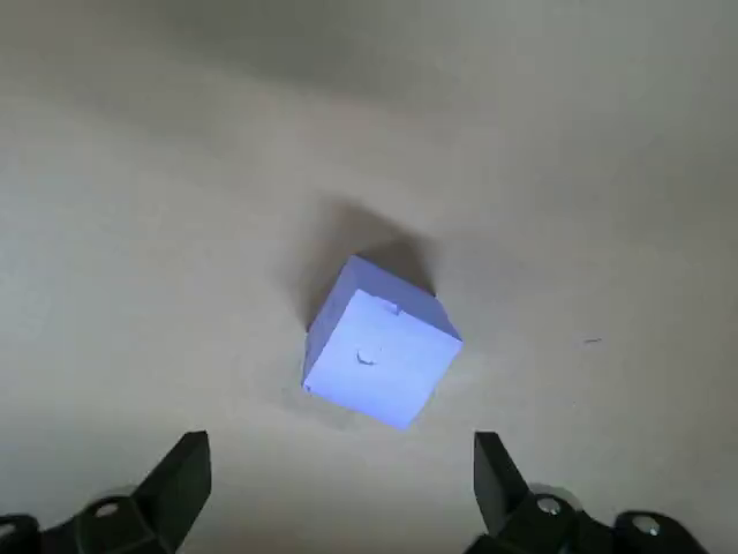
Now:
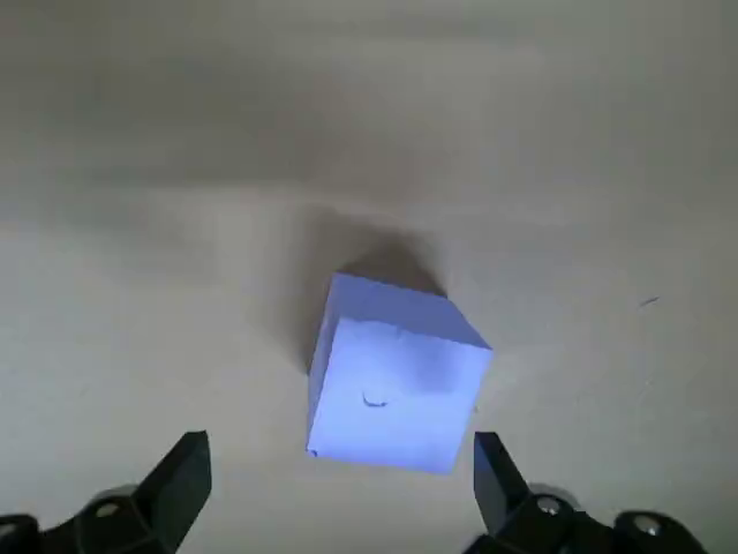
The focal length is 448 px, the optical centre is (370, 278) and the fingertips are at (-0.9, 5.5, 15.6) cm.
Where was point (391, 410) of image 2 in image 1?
[378, 369]
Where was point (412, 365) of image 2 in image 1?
[401, 338]
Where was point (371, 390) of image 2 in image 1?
[366, 350]
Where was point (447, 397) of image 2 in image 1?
[421, 369]
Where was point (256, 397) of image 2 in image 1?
[260, 341]
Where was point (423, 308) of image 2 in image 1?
[416, 299]
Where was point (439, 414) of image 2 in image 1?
[411, 381]
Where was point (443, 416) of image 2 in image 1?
[414, 382]
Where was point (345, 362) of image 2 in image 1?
[351, 324]
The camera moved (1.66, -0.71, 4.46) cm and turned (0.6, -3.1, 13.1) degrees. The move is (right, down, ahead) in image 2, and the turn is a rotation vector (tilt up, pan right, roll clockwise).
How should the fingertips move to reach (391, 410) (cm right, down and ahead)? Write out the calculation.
Same point in image 1: (378, 369)
Lens distortion: small
Without the rotation = (378, 369) rotated by (-0.6, 3.1, -13.1) degrees = (423, 367)
Disparity in y = 367 - 410 = -43 px
Pixels from centre = 367 - 278 = 89 px
Depth = (focal length * move down - pixels from centre * move ahead) / disparity = (448 * (-0.71) - 89 * 4.46) / (-43) = (-318.08 - 396.94) / (-43) = -715.02 / (-43) = 16.6 cm
Right of the camera = (x - centre x) * depth / focal length = (391 - 370) * 16.6 / 448 = 0.8 cm
Down from the camera = (y - centre y) * depth / focal length = (410 - 278) * 16.6 / 448 = 4.9 cm
From the fingertips = (right, down, depth) - fingertips = (0.8, 4.9, 16.6) - (-0.9, 5.5, 15.6) = (1.7, -0.6, 1.0) cm
Would closing now pinch that exact spot? maybe
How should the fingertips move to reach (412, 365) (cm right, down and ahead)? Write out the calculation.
Same point in image 1: (401, 338)
Lens distortion: small
Without the rotation = (401, 338) rotated by (-0.6, 3.1, -13.1) degrees = (439, 332)
Disparity in y = 332 - 365 = -33 px
Pixels from centre = 332 - 278 = 54 px
Depth = (focal length * move down - pixels from centre * move ahead) / disparity = (448 * (-0.71) - 54 * 4.46) / (-33) = (-318.08 - 240.84) / (-33) = -558.92 / (-33) = 16.9 cm
Right of the camera = (x - centre x) * depth / focal length = (412 - 370) * 16.9 / 448 = 1.6 cm
Down from the camera = (y - centre y) * depth / focal length = (365 - 278) * 16.9 / 448 = 3.3 cm
From the fingertips = (right, down, depth) - fingertips = (1.6, 3.3, 16.9) - (-0.9, 5.5, 15.6) = (2.5, -2.2, 1.3) cm
Would closing now pinch that exact spot? no
